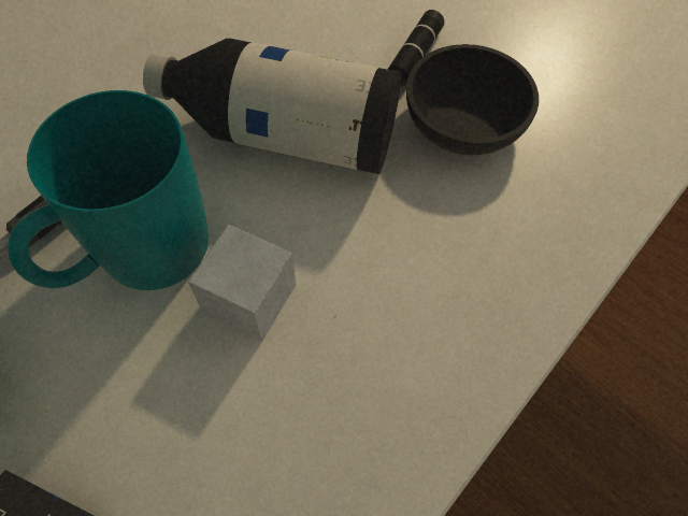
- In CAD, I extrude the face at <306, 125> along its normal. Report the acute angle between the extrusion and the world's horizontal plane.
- 30 deg
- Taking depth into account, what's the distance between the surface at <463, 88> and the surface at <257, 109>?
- 7 inches
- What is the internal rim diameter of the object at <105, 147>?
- 3 inches
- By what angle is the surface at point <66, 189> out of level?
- 88 deg
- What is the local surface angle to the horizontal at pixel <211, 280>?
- 0 deg
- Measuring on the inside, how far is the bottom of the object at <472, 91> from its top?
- 1 inch
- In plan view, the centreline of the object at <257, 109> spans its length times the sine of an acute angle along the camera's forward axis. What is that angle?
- 14 deg
